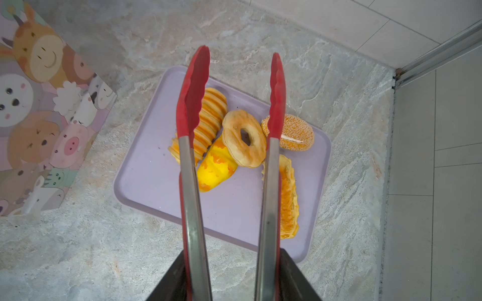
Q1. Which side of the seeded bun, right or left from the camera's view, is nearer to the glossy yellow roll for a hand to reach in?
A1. left

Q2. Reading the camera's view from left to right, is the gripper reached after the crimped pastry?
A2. no

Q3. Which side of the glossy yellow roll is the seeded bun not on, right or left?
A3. left

